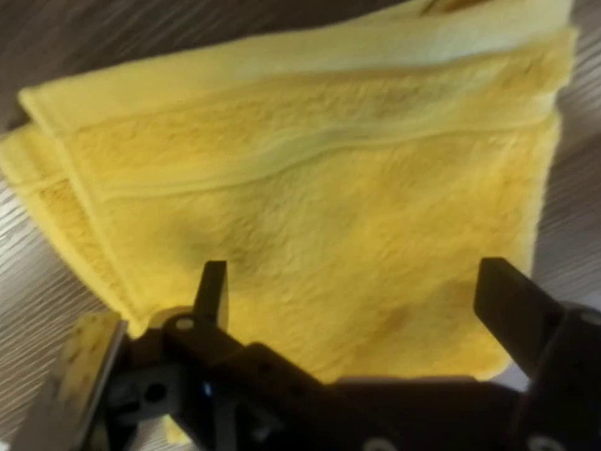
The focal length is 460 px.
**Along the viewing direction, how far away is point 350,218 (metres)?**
Maybe 0.163 m.

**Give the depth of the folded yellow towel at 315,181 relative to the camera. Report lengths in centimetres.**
15.4 cm, roughly.

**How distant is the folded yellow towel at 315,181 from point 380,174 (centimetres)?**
About 2.2 cm, straight-line.

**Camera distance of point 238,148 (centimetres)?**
The camera is 14.4 cm from point 238,148.

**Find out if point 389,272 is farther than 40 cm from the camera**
nope

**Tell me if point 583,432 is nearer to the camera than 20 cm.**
yep

